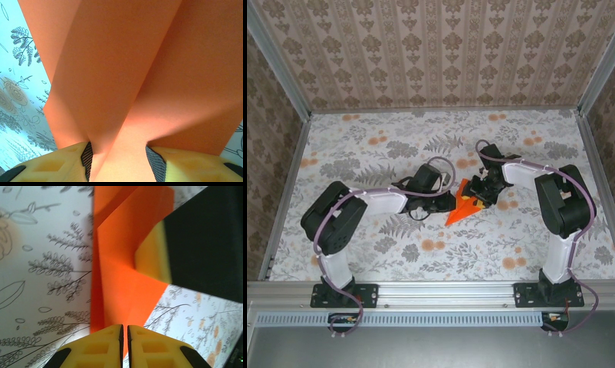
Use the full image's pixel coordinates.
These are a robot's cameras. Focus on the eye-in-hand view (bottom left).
Which is closest to the camera between the sheet at (121, 273) and the point at (205, 311)? The sheet at (121, 273)
Find the depth of the point at (59, 242). 9.2 cm
I want to know how far the point at (101, 351) is from the camera. 7.3 cm
Which is at less depth: the point at (202, 295) or the point at (96, 280)? The point at (96, 280)
